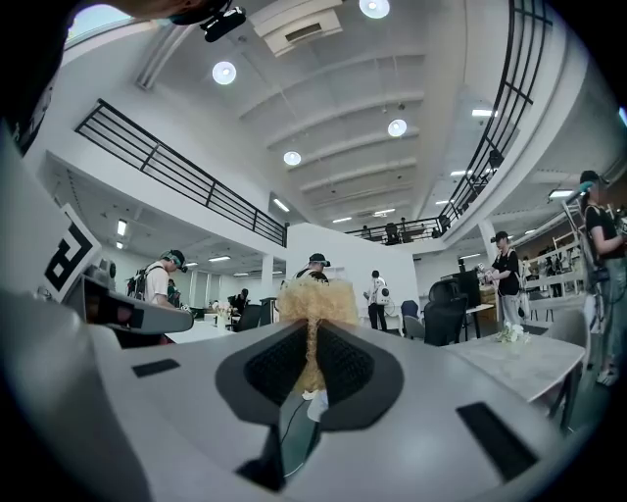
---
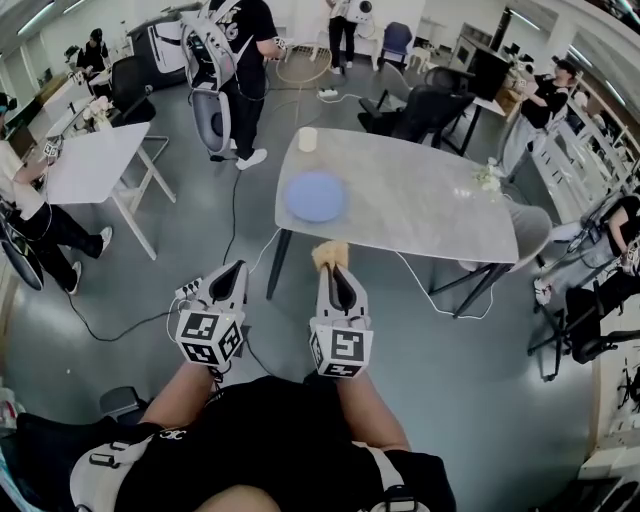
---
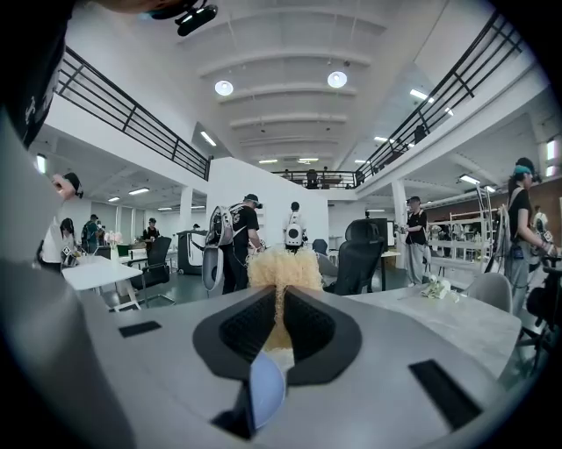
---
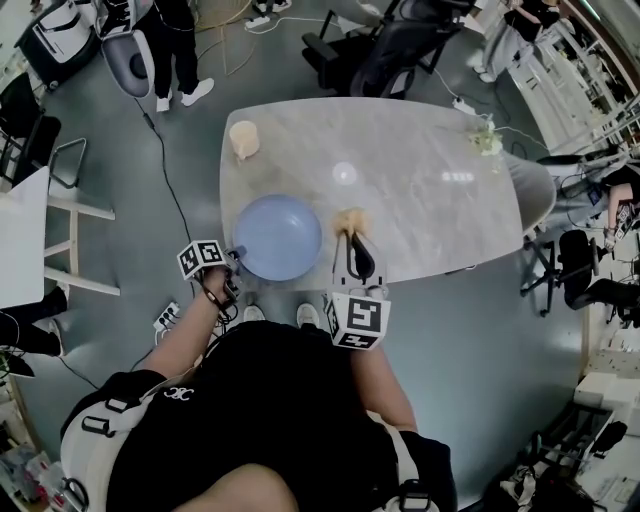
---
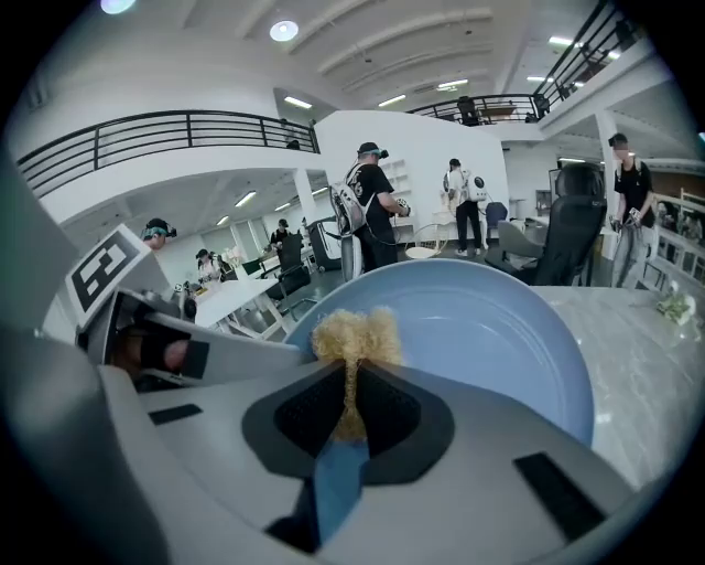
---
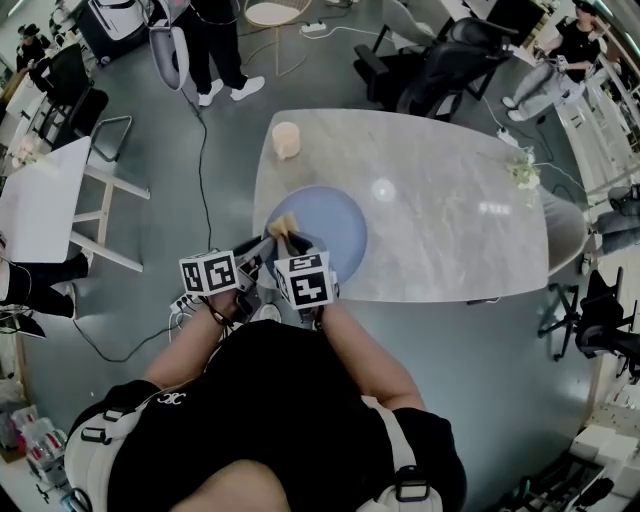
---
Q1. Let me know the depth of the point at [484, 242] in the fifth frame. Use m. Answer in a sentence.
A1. The point at [484, 242] in the fifth frame appears at a camera distance of 2.57 m.

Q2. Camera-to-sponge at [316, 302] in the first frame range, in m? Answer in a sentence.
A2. Looking through the camera, the sponge at [316, 302] in the first frame is about 0.10 m away.

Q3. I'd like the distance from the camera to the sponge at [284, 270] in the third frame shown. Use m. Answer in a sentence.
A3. The range from the camera to the sponge at [284, 270] in the third frame shown is 0.10 m.

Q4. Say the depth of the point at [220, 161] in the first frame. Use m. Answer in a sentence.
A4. The camera sees the point at [220, 161] in the first frame at a depth of 3.20 m.

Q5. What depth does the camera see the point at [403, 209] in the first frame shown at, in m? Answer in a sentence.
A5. The z-distance from the camera to the point at [403, 209] in the first frame shown is 7.01 m.

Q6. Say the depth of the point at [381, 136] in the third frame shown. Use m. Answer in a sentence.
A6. The camera is separated from the point at [381, 136] in the third frame shown by 4.46 m.

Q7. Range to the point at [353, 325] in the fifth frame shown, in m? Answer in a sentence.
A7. Along the camera's viewing axis, the point at [353, 325] in the fifth frame shown is 0.11 m out.

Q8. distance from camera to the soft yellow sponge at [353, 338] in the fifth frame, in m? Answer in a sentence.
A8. The photo places the soft yellow sponge at [353, 338] in the fifth frame at a depth of 0.10 m.

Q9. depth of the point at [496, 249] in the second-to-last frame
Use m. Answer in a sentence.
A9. The range from the camera to the point at [496, 249] in the second-to-last frame is 2.37 m.

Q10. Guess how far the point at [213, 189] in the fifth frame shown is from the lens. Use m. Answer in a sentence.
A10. As far as I can tell, the point at [213, 189] in the fifth frame shown is 2.74 m from the camera.

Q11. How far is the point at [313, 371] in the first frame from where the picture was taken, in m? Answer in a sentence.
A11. Along the camera's viewing axis, the point at [313, 371] in the first frame is 0.09 m out.

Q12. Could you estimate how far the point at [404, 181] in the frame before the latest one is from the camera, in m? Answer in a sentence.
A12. The point at [404, 181] in the frame before the latest one appears at a camera distance of 2.97 m.

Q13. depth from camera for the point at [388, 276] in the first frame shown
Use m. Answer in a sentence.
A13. Along the camera's viewing axis, the point at [388, 276] in the first frame shown is 3.65 m out.

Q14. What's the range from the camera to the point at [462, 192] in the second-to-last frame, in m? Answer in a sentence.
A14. The distance between the lens and the point at [462, 192] in the second-to-last frame is 2.23 m.

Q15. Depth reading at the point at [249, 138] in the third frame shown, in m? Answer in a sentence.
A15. Looking through the camera, the point at [249, 138] in the third frame shown is about 5.79 m away.

